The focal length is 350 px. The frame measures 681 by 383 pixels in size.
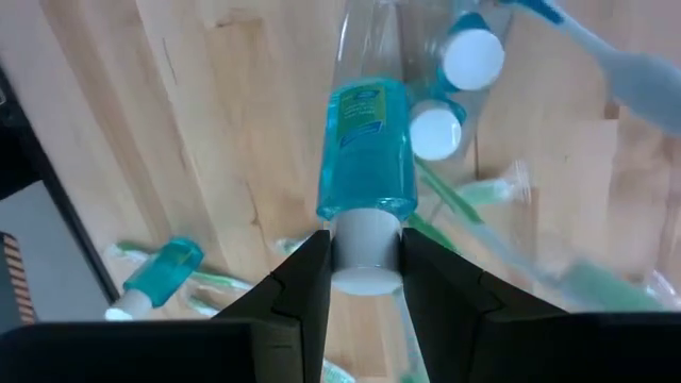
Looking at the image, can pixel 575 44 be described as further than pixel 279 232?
No

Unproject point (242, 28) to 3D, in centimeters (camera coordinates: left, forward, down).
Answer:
(6.6, 23.5, -11.0)

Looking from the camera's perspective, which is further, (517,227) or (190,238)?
(190,238)

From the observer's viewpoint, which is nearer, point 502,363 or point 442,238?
point 502,363

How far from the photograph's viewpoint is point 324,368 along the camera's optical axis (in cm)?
35.2

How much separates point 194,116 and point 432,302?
24.3cm

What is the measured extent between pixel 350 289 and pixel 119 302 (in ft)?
0.738

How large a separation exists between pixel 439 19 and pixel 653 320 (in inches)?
8.44

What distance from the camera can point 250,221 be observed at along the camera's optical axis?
0.983 feet

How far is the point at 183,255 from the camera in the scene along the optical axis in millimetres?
305

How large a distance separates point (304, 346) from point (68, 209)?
14.54 inches

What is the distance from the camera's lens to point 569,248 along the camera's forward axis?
25.8cm

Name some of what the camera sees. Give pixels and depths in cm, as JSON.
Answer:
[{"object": "blue mouthwash bottle", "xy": [366, 144], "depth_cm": 12.2}]

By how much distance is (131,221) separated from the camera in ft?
1.063

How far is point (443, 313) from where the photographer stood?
78 mm

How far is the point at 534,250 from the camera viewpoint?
26.4 cm

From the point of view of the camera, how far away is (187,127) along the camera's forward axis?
27.3cm

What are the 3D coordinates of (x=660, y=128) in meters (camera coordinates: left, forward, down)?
(-0.202, 0.215, -0.038)
